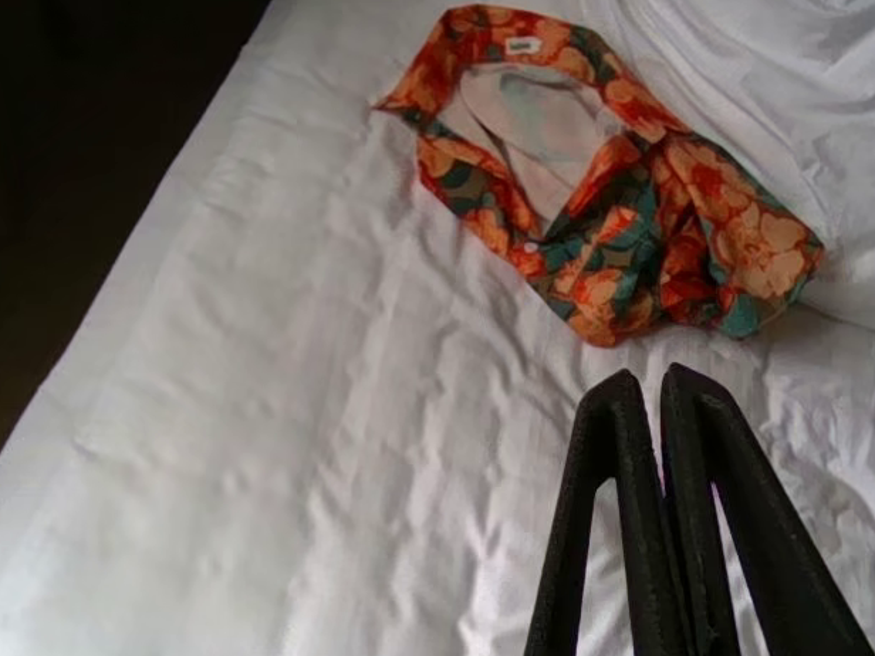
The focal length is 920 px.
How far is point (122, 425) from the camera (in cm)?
69.0
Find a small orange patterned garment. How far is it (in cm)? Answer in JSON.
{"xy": [642, 233], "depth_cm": 82.2}
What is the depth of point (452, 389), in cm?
78.7
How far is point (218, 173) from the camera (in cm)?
84.9
